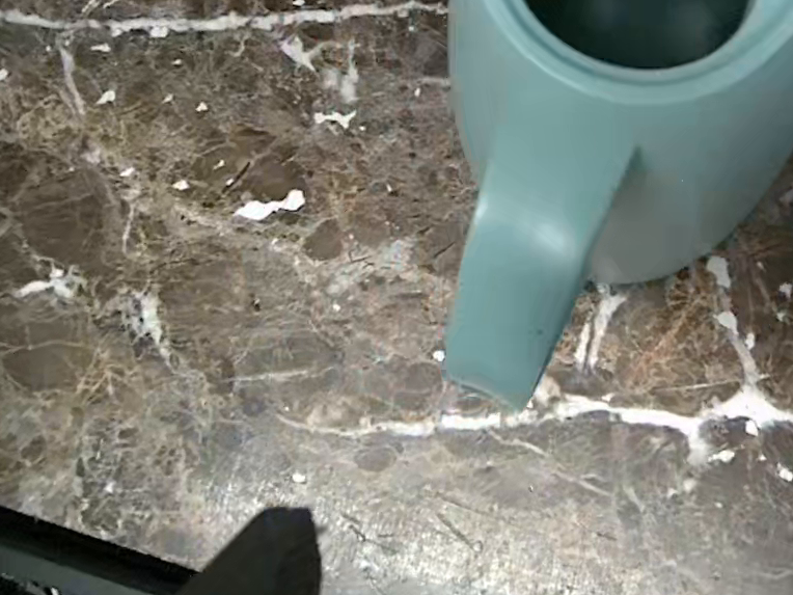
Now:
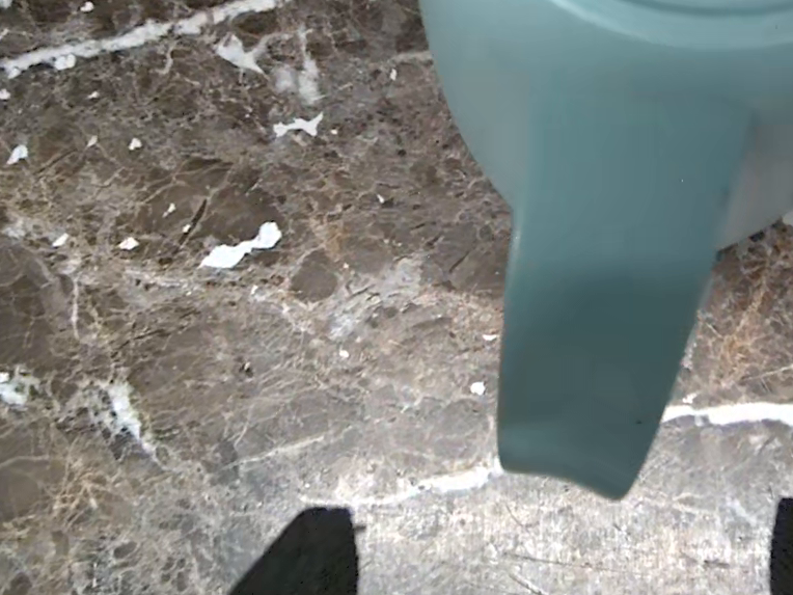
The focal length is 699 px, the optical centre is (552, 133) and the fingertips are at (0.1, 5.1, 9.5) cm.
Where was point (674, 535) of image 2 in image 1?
[576, 506]
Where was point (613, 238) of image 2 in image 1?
[529, 218]
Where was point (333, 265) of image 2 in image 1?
[341, 234]
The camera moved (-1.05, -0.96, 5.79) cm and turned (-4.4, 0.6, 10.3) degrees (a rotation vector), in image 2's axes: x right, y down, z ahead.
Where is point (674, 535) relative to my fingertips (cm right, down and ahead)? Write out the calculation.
Match in image 1: (576, 506)
Lens distortion: small
Corrected for the turn = (576, 506) rotated by (4.4, -0.6, -10.3) degrees = (627, 431)
Disparity in y = 431 - 535 = -104 px
Pixels from centre = 431 - 133 = 298 px
Depth = (focal length * move down - pixels from centre * move ahead) / disparity = (699 * (-0.96) - 298 * 5.79) / (-104) = (-671.04 - 1725.42) / (-104) = -2396.46 / (-104) = 23.0 cm
Right of the camera ≈ 4.0 cm
Down from the camera ≈ 12.3 cm
Offset = (right, down, depth) - fingertips = (4.0, 12.3, 23.0) - (0.1, 5.1, 9.5) = (3.9, 7.2, 13.5) cm
Between the fingers? no
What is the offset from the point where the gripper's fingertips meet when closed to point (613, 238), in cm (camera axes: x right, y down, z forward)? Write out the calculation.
Match in image 1: (529, 218)
Lens distortion: small
Corrected for the turn = (529, 218) rotated by (4.4, -0.6, -10.3) degrees = (533, 168)
Disparity in x = 533 - 613 = -80 px
Pixels from centre = 533 - 552 = -19 px
Depth = (focal length * move right - pixels from centre * move ahead) / disparity = (699 * (-1.05) - (-19) * 5.79) / (-80) = (-733.95 - (-110.01)) / (-80) = -623.94 / (-80) = 7.8 cm
Right of the camera = (x - centre x) * depth / focal length = (613 - 552) * 7.8 / 699 = 0.7 cm
Down from the camera = (y - centre y) * depth / focal length = (238 - 133) * 7.8 / 699 = 1.2 cm
Offset = (right, down, depth) - fingertips = (0.7, 1.2, 7.8) - (0.1, 5.1, 9.5) = (0.6, -3.9, -1.7) cm
Between the fingers? no
